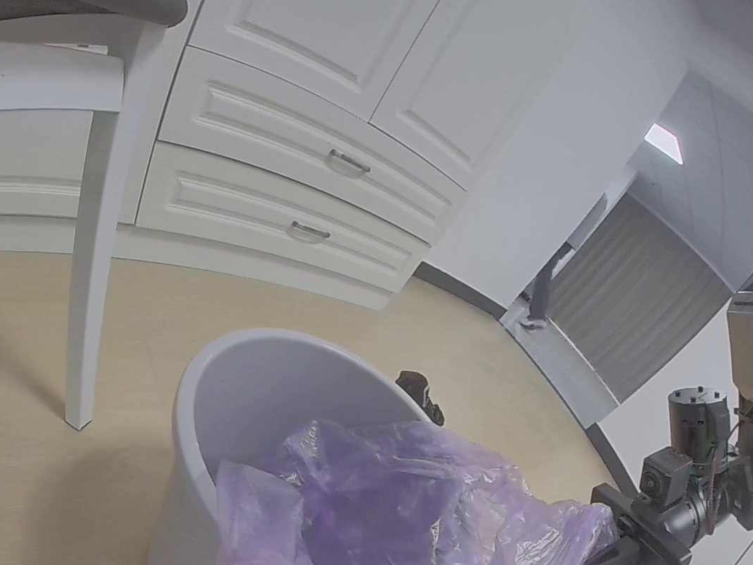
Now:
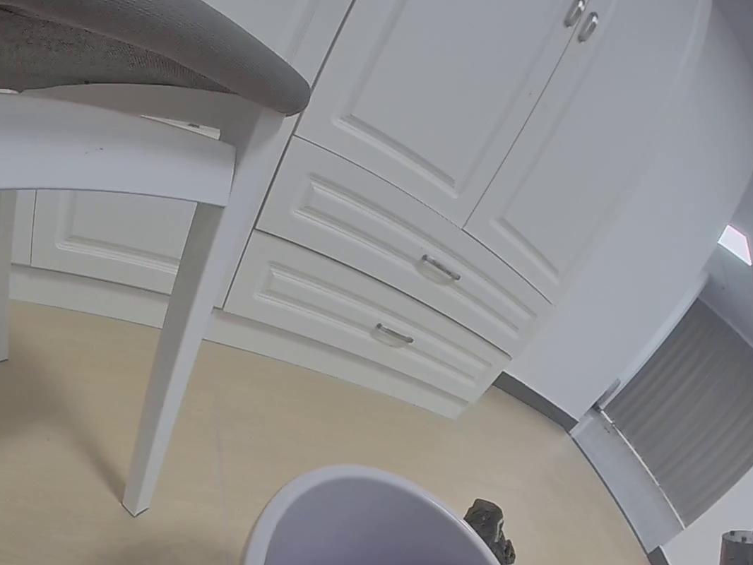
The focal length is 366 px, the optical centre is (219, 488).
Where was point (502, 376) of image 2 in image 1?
[424, 266]
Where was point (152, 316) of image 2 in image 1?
[63, 243]
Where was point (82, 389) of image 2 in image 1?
[7, 323]
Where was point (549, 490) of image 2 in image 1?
[481, 372]
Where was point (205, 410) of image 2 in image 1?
[131, 324]
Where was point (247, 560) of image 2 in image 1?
[177, 402]
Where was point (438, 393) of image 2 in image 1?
[361, 286]
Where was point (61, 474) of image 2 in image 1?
[0, 405]
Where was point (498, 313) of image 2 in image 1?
[413, 203]
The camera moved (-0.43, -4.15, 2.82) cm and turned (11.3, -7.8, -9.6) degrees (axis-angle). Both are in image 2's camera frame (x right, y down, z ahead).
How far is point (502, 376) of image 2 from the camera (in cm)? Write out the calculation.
Same point in image 1: (424, 266)
Lens distortion: too large to triangulate
Estimated depth ≈ 150.2 cm
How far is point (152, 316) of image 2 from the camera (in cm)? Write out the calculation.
Same point in image 1: (63, 243)
Lens distortion: too large to triangulate
Estimated depth ≈ 73.4 cm
